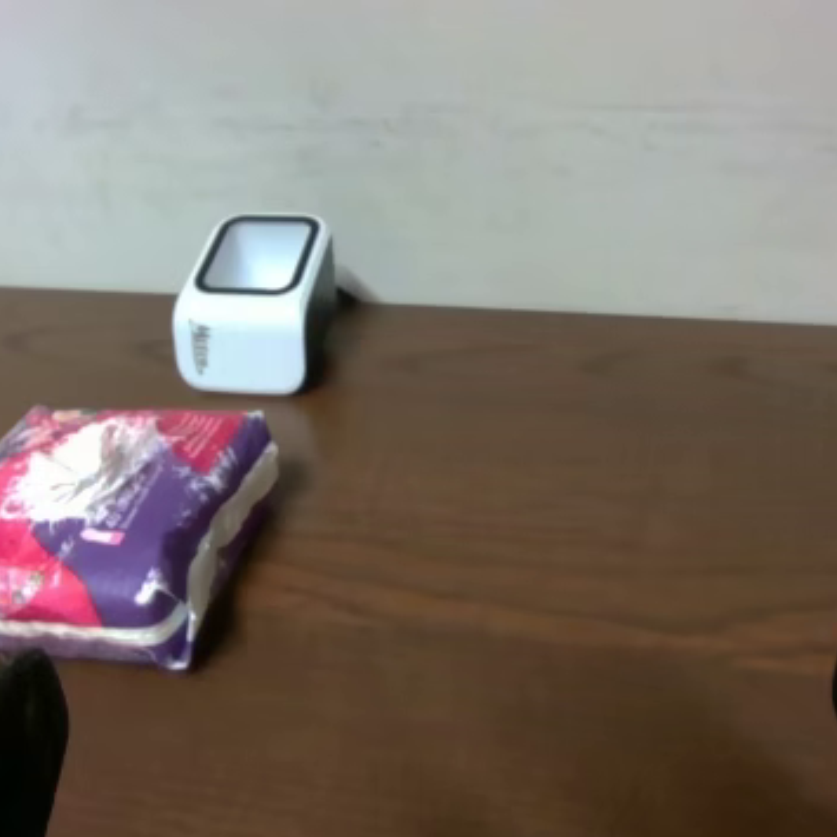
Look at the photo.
how far from the scanner seen at (253, 302) are the gripper tips right now
[millimetres] -> About 410 millimetres.
